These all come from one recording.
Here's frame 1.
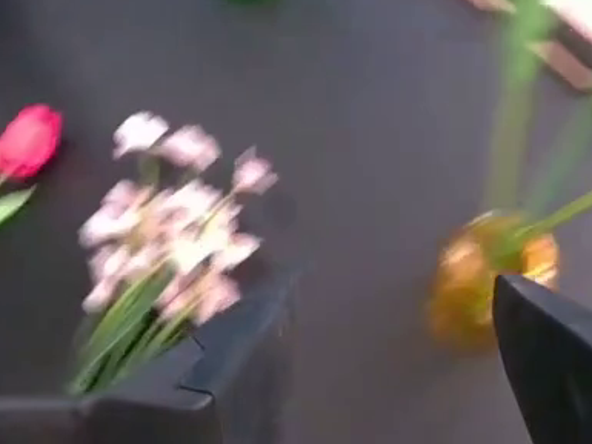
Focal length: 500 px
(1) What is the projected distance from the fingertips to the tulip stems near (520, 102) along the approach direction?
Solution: ~10.9 inches
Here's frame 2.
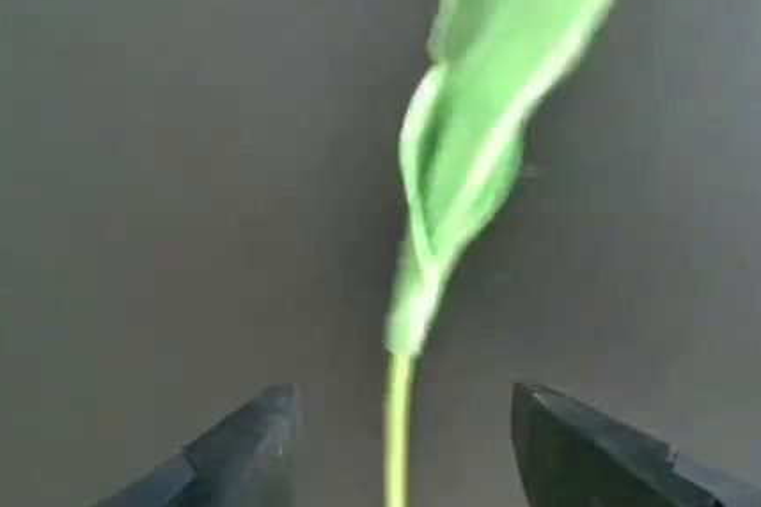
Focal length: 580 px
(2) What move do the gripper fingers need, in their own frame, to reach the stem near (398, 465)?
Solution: left: 0.1 inches / down: 1.2 inches / forward: 0.9 inches
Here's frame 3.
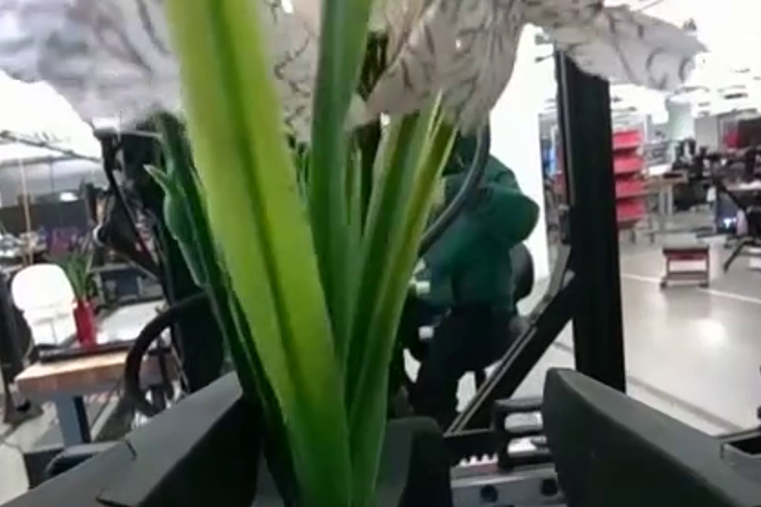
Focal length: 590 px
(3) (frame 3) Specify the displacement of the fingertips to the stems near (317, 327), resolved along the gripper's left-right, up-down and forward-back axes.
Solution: left: 0.6 inches / up: 0.8 inches / back: 0.6 inches
